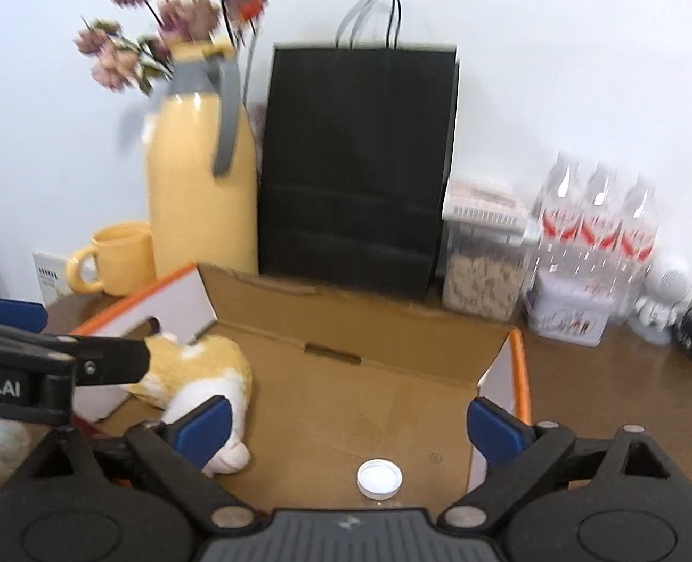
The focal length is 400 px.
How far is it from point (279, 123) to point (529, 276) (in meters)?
0.395

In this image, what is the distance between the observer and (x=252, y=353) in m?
0.380

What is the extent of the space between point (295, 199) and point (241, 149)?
12.9cm

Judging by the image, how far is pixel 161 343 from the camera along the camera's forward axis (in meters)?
0.291

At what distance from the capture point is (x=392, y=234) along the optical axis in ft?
1.643

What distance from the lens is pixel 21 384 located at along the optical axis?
0.084 meters

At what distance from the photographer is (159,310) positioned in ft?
1.134

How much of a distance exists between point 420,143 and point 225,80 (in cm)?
23.3

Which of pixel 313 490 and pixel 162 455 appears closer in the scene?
pixel 162 455

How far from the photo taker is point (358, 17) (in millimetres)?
505

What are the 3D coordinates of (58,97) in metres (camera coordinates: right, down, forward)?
(-0.749, -0.498, 0.753)

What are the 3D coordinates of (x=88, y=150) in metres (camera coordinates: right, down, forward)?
(-0.623, -0.328, 0.778)

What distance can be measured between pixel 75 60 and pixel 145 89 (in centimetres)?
51.3

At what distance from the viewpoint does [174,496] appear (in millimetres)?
59

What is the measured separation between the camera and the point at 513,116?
1.625ft

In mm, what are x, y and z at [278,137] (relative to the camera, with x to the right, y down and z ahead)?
(-91, -197, 513)

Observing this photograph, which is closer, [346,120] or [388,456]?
[388,456]

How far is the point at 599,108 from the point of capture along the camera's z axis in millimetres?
442

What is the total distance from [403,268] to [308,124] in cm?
22.8

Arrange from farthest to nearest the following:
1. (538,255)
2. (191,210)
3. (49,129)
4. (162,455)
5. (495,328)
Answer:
1. (49,129)
2. (538,255)
3. (191,210)
4. (495,328)
5. (162,455)

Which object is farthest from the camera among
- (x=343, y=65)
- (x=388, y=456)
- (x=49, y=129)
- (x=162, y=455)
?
(x=49, y=129)

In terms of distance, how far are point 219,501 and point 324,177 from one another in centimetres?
48.5

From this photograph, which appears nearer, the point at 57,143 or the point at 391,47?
the point at 391,47
